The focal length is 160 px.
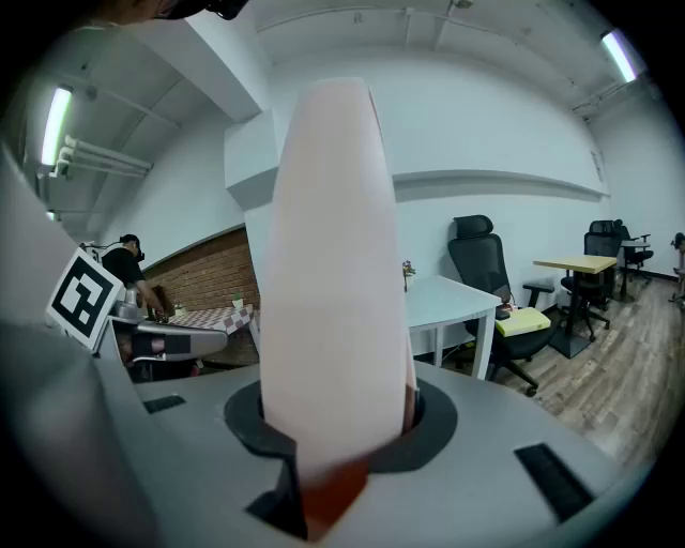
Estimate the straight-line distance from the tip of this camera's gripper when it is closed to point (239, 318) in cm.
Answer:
132.9

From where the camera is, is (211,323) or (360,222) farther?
(211,323)

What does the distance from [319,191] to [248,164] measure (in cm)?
118.1

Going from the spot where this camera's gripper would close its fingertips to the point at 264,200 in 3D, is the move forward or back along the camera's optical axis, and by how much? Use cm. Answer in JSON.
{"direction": "forward", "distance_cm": 90.6}

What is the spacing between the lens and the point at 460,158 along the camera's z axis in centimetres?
87.5

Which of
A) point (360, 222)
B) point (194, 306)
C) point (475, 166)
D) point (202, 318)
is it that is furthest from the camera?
point (194, 306)

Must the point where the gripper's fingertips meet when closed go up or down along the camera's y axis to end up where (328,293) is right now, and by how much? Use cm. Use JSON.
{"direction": "up", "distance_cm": 4.5}

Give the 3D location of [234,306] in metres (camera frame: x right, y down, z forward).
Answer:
(-0.971, 0.309, 1.280)

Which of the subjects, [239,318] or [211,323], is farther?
[239,318]

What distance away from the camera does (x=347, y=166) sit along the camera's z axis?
0.228 feet

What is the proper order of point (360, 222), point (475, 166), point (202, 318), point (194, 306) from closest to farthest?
point (360, 222) → point (475, 166) → point (202, 318) → point (194, 306)

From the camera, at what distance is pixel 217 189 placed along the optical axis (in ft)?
3.618

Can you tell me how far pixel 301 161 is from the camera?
2.83 inches

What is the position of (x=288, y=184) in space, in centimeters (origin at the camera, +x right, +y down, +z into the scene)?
(-2.6, -4.1, 6.9)

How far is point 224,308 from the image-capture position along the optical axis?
1.341 metres

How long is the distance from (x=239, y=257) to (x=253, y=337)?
731 millimetres

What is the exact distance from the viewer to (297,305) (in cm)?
5.7

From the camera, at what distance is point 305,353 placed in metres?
0.053

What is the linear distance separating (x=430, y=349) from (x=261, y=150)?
197.5cm

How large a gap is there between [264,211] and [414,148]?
44.89 inches

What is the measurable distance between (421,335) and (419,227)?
0.872 metres

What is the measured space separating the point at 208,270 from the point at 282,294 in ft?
6.115

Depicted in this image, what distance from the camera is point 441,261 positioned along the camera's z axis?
1.136 m

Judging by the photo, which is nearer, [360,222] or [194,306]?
[360,222]

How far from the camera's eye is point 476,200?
1041mm

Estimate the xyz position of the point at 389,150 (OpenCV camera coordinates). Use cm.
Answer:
(31.3, -83.1, 92.7)

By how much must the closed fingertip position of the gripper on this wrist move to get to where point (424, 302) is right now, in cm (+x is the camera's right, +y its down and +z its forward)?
(38.1, 8.5, 58.4)
